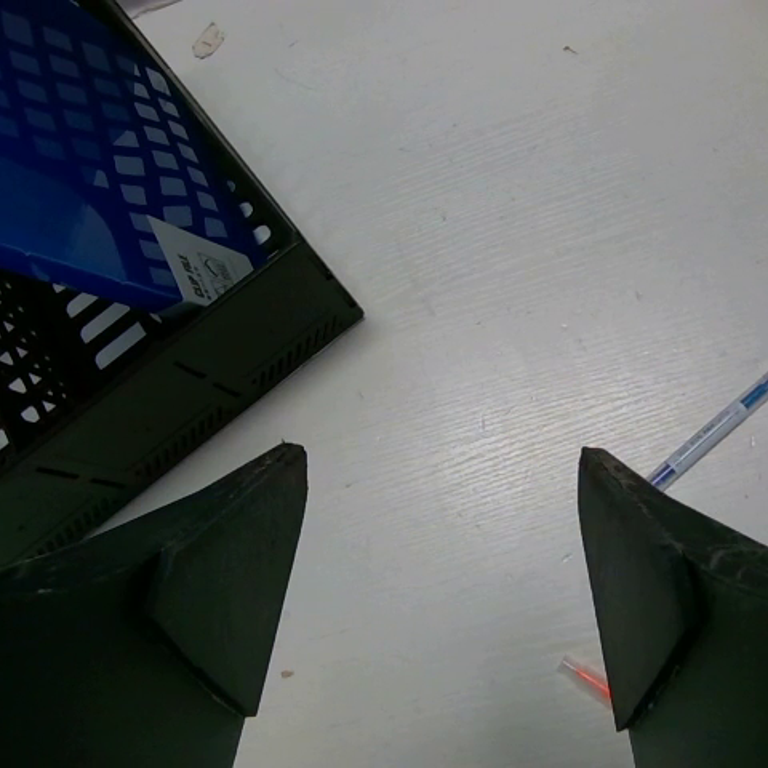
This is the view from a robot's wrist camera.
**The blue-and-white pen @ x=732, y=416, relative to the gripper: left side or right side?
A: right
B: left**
A: right

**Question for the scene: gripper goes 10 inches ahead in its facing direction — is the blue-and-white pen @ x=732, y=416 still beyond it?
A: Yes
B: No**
B: No

